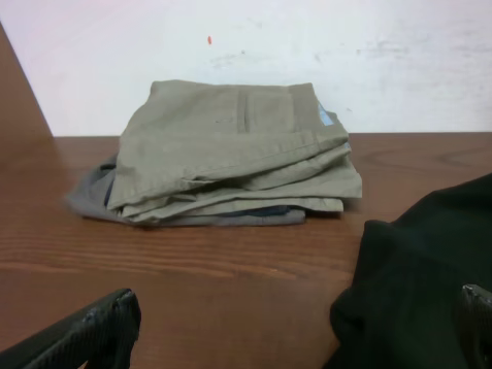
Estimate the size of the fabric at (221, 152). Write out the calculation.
Real size ≈ 25.9 cm
Opposite edges: (120, 152), (349, 152)
Apparent size = 349 − 120 = 229 px
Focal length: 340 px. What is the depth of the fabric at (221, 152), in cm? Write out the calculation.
Depth = focal length × real size / apparent size = 340 × 25.9 / 229 = 38.5 cm
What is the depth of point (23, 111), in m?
0.591
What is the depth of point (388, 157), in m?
0.530
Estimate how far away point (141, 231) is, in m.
0.397
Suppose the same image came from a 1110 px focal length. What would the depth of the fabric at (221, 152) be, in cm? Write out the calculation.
Depth = focal length × real size / apparent size = 1110 × 25.9 / 229 = 125.5 cm
